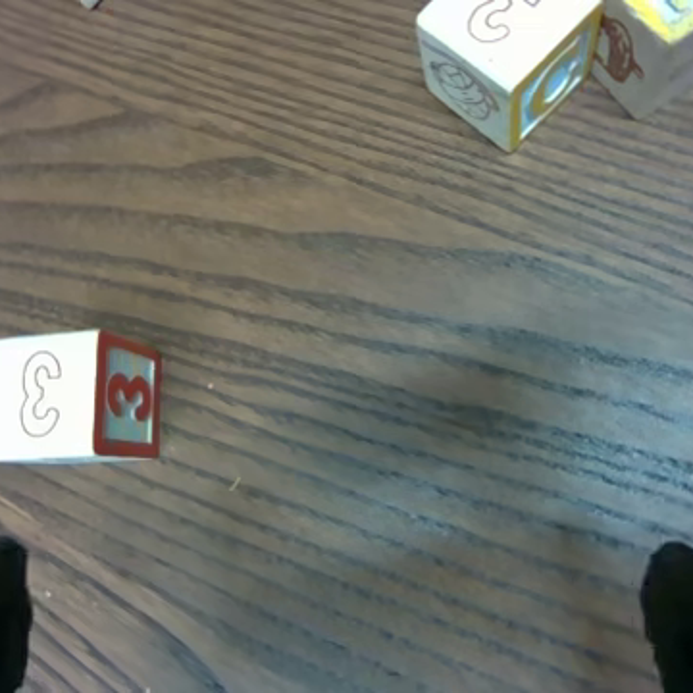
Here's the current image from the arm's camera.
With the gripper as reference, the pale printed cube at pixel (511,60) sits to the right.
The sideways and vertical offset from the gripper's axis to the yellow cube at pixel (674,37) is 6.8 cm right and 7.6 cm up.
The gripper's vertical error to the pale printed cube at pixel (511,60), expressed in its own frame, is 7.1 cm up.
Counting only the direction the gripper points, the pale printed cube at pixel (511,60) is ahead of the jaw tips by 7.8 cm.
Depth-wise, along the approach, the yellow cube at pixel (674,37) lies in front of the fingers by 7.4 cm.
